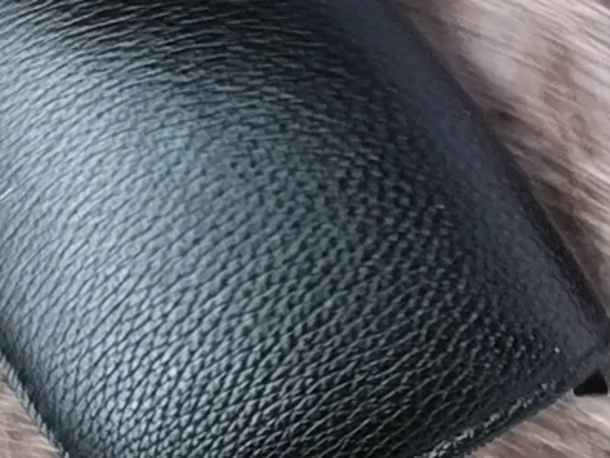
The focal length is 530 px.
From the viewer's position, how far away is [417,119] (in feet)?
0.30

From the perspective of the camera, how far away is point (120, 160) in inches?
3.67

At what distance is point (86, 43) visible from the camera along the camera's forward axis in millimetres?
96

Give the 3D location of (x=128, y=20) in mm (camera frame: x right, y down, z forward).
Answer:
(-34, -42, 95)

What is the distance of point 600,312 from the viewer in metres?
0.09

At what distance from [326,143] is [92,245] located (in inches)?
1.84

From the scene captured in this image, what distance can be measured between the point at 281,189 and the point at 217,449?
0.155ft

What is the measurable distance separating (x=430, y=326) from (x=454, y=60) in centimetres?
5.7

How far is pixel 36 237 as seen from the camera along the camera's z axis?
95mm

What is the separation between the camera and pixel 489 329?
0.08 metres

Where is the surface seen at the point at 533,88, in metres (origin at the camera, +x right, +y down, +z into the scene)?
(0.048, -0.030, 0.101)

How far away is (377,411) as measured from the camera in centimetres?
8.5

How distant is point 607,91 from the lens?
0.10m

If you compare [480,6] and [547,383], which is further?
[480,6]

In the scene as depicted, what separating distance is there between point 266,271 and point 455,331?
33 mm

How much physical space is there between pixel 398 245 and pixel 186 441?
0.05m

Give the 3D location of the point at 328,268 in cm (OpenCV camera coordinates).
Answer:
(0.4, 0.7, 8.8)

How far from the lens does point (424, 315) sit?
85mm

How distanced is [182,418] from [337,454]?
1.12 inches
